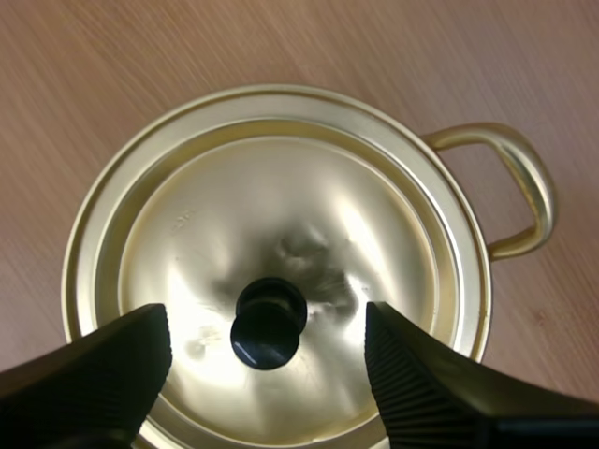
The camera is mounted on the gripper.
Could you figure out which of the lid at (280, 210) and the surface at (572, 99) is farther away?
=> The surface at (572, 99).
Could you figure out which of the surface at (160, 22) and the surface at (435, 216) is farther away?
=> The surface at (160, 22).
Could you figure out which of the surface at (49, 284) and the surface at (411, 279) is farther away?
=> The surface at (49, 284).
